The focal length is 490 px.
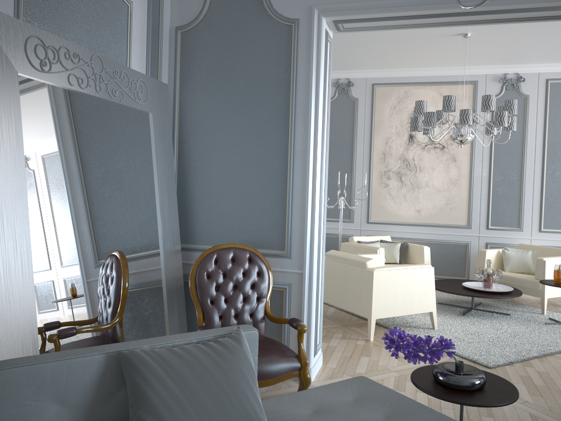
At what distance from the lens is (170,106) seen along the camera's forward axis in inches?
124

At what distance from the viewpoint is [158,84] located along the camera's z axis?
115 inches

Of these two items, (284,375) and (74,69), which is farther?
(284,375)

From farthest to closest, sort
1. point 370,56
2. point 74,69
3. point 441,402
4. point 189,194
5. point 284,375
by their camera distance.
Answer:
point 370,56, point 189,194, point 441,402, point 284,375, point 74,69

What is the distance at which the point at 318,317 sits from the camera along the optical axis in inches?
119

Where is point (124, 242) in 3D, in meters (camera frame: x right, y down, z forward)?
(-0.80, 0.21, 2.50)

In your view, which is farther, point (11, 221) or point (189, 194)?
point (189, 194)

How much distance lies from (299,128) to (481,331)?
2.50 m

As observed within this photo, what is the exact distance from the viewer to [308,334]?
2.94m

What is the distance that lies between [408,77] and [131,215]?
15.5 ft

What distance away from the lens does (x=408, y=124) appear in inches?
247

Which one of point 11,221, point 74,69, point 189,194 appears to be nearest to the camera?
point 11,221

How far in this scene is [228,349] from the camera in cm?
150

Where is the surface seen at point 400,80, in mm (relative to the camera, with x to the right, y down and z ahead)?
(1556, -1566, 6284)

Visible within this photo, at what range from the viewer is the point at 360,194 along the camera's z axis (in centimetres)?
594

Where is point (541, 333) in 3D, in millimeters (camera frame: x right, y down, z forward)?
(2205, 1113, 4112)

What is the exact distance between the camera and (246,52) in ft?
9.87

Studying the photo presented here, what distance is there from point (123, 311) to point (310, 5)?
2.03 meters

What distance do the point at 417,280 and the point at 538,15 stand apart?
2.16 m

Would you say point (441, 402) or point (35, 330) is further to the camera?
point (441, 402)

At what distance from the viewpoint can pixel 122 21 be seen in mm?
2655

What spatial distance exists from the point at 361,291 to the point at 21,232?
2.71 metres

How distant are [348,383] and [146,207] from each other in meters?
1.45
